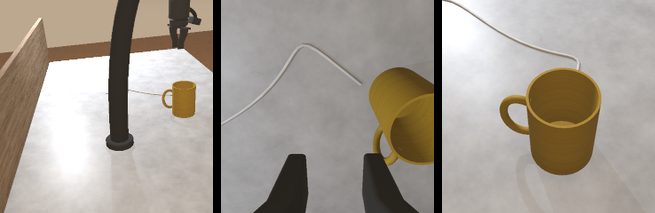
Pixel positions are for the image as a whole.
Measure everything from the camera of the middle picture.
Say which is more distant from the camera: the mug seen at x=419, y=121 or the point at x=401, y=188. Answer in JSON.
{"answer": "point at x=401, y=188"}
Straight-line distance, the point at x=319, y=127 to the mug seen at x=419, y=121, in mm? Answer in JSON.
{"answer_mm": 151}
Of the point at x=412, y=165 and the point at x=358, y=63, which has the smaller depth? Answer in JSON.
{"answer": "point at x=358, y=63"}
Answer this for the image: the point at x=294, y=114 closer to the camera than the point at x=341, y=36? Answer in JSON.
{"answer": false}
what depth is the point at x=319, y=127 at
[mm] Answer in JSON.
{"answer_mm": 336}
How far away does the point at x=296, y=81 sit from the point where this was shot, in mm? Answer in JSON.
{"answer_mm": 306}
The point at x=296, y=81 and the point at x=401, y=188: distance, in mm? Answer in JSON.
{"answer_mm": 275}
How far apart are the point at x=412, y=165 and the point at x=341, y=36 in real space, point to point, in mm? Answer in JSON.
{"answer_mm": 252}
